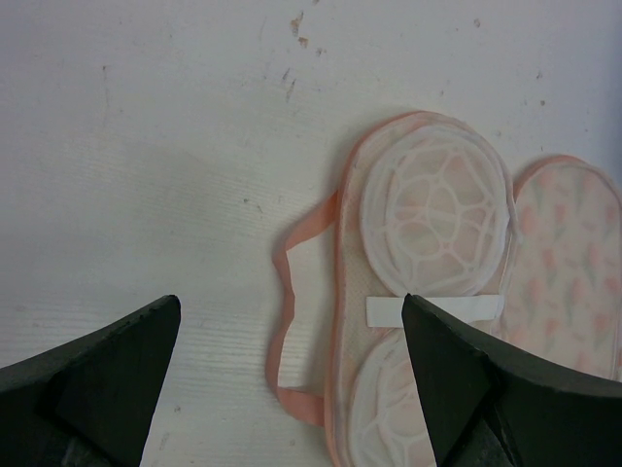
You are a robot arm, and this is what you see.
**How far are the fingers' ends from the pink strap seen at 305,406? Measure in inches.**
7 in

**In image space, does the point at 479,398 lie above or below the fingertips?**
below

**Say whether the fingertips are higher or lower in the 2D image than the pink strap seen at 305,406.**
higher

